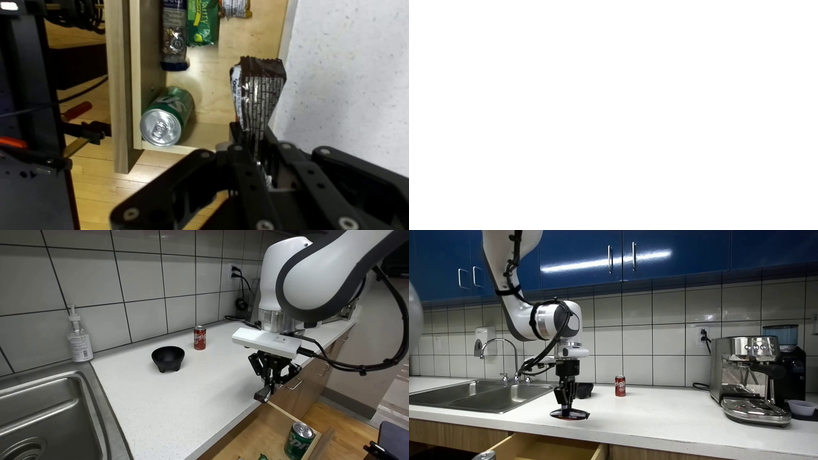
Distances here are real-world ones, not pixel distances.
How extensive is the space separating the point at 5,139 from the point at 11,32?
14.5cm

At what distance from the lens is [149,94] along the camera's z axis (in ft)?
1.088

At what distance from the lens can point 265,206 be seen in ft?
0.250

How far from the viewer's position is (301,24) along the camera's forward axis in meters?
0.195

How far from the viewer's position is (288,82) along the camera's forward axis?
212 millimetres

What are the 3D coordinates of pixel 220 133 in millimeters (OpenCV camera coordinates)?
(22, 34, 367)

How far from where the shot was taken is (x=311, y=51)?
0.201 m

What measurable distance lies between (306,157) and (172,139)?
0.202 meters

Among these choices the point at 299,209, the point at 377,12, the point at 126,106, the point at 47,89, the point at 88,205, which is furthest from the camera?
the point at 88,205

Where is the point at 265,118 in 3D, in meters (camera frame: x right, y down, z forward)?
(0.036, 0.004, 0.144)

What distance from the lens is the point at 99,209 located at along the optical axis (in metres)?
1.431

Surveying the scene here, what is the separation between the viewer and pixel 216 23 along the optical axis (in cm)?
32.2

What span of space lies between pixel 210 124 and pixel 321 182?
1.020ft

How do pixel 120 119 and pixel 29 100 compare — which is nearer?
pixel 120 119

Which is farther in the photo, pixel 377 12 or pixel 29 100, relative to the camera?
pixel 29 100

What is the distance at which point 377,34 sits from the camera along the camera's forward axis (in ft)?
0.631

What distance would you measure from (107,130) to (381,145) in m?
0.393

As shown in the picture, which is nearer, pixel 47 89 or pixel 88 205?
pixel 47 89

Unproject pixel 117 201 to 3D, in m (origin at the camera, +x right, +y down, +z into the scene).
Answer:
(-0.536, 0.530, 1.391)

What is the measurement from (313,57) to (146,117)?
0.198 meters

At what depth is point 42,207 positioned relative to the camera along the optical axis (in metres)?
0.382

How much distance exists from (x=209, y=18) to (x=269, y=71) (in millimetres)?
204

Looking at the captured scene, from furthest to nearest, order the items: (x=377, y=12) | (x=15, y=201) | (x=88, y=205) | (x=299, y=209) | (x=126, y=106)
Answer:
(x=88, y=205) > (x=15, y=201) > (x=126, y=106) > (x=377, y=12) > (x=299, y=209)
